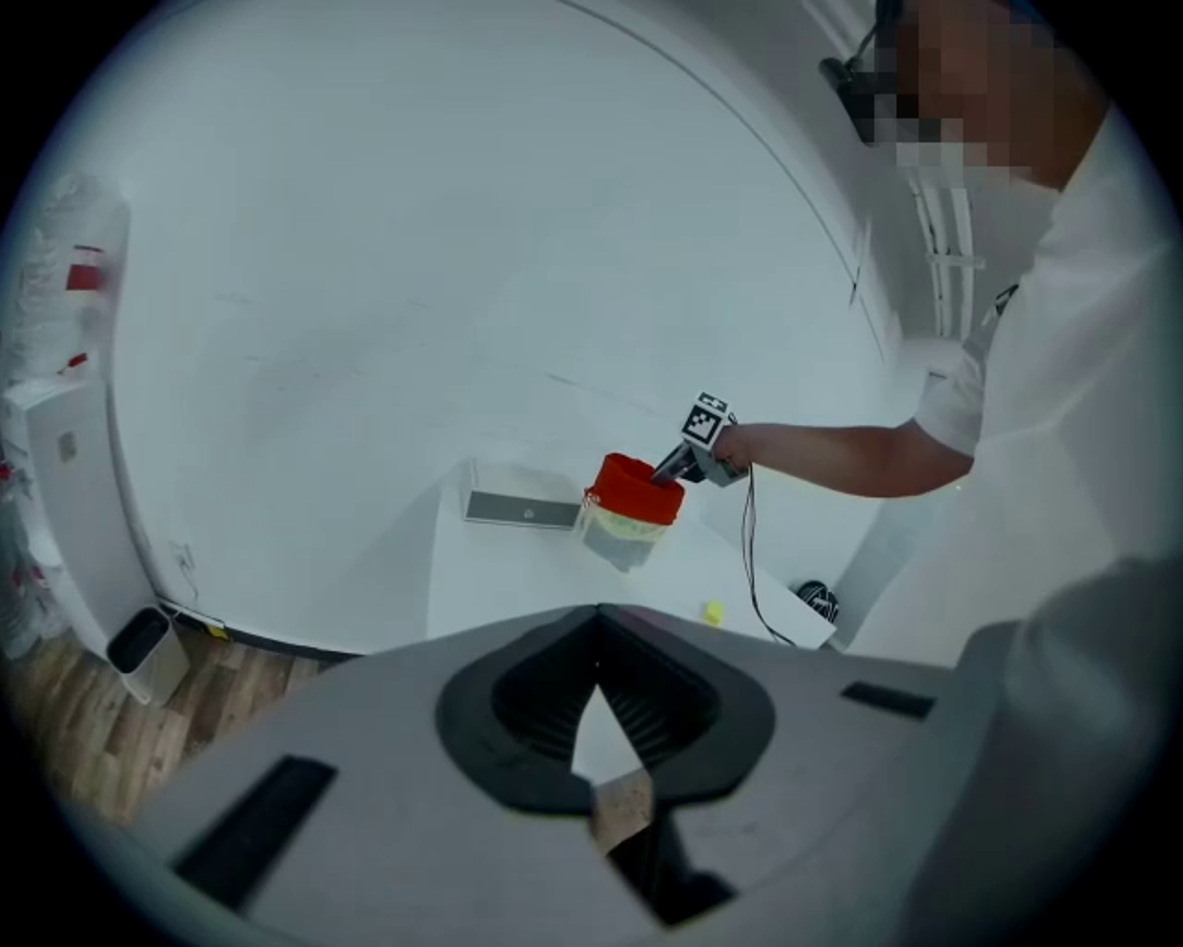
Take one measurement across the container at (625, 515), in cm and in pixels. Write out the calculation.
Real size ≈ 16.5 cm
Edge pixels: (589, 488), (663, 535)
Apparent size = √((663 − 589)² + (535 − 488)²) = 88 px
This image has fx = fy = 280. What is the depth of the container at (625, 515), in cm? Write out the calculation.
Distance = focal length × real size / apparent size = 280 × 16.5 / 88 = 52.5 cm
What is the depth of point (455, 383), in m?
0.521
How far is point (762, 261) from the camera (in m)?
0.708
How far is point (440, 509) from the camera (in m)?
0.488
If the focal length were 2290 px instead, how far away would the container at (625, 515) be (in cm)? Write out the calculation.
Distance = focal length × real size / apparent size = 2290 × 16.5 / 88 = 429.4 cm
